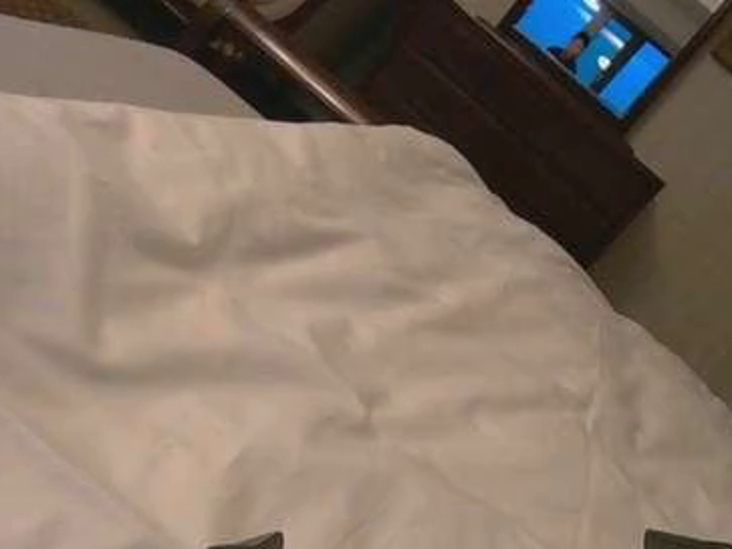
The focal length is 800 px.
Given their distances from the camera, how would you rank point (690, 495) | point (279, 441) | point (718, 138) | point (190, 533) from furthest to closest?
point (718, 138) > point (690, 495) > point (279, 441) > point (190, 533)

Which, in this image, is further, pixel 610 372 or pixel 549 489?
pixel 610 372

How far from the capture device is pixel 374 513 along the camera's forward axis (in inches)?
15.82

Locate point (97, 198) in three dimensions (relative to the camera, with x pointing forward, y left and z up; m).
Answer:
(0.452, 0.145, 0.040)

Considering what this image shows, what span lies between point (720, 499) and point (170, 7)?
2707 mm

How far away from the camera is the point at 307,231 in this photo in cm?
67.2

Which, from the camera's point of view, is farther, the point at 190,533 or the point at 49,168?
the point at 49,168

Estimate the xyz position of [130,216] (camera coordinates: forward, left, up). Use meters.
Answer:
(0.478, 0.136, 0.032)

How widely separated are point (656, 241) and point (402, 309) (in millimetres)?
2980

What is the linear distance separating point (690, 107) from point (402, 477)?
3.23 meters

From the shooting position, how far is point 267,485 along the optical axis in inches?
14.50

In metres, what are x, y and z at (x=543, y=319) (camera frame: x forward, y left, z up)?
(0.975, -0.221, -0.057)

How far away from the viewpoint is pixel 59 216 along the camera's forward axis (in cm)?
41.1

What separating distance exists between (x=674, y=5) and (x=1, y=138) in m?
3.30

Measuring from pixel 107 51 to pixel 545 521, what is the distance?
112.0cm

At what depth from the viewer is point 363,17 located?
123.17 inches

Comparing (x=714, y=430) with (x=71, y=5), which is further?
(x=71, y=5)

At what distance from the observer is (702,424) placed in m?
1.14

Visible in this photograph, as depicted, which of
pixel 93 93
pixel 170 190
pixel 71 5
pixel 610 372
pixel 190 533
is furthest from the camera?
pixel 71 5

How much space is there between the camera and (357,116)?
1649mm

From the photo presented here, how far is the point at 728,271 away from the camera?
3342 millimetres

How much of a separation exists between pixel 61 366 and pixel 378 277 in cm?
38.6

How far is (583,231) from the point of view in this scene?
299.9 centimetres
